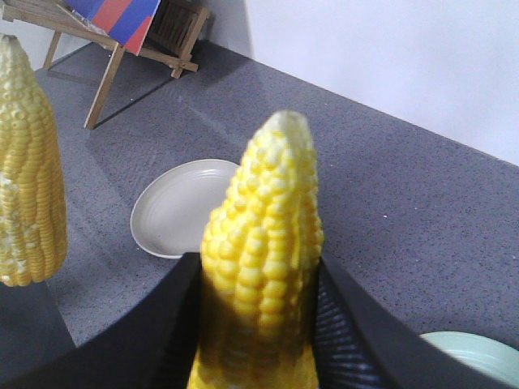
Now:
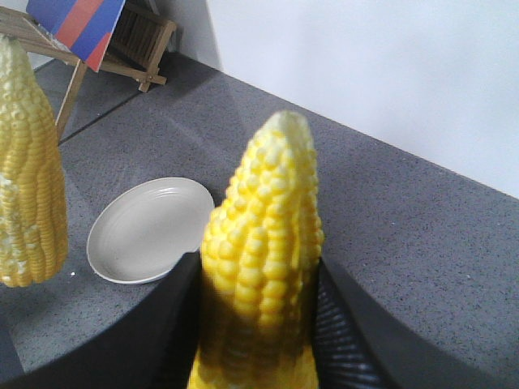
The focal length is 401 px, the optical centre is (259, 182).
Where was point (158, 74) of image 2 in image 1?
[190, 60]
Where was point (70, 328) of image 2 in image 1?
[116, 300]
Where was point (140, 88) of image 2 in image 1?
[173, 75]
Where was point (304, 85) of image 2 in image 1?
[341, 71]
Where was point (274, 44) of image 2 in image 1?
[312, 30]
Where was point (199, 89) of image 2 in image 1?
[231, 76]
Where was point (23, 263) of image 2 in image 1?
moved
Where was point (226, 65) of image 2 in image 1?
[258, 52]
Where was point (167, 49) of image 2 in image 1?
[198, 37]
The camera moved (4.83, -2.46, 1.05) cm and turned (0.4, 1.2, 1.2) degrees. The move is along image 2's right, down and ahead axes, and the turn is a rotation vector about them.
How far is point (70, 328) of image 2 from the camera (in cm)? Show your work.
Same point in image 1: (116, 300)
Lens distortion: small
With the camera's turn undone = (116, 300) rotated by (-0.4, -1.2, -1.2) degrees = (109, 307)
Shift in x = 109 - 70 = 39 px
Pixels from centre = 109 - 259 = -150 px
Depth = (focal length · move right - pixels from centre · move ahead) / shift = (401 · 4.83 - (-150) · 1.05) / 39 = (1936.83 - (-157.5)) / 39 = 2094.33 / 39 = 53.7 cm
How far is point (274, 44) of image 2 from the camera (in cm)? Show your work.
Same point in image 1: (312, 30)
Lens distortion: small
With the camera's turn undone = (312, 30) rotated by (-0.4, -1.2, -1.2) degrees = (300, 33)
Shift in x = 300 - 274 = 26 px
Pixels from centre = 300 - 259 = 41 px
Depth = (focal length · move right - pixels from centre · move ahead) / shift = (401 · 4.83 - 41 · 1.05) / 26 = (1936.83 - 43.05) / 26 = 1893.78 / 26 = 72.8 cm
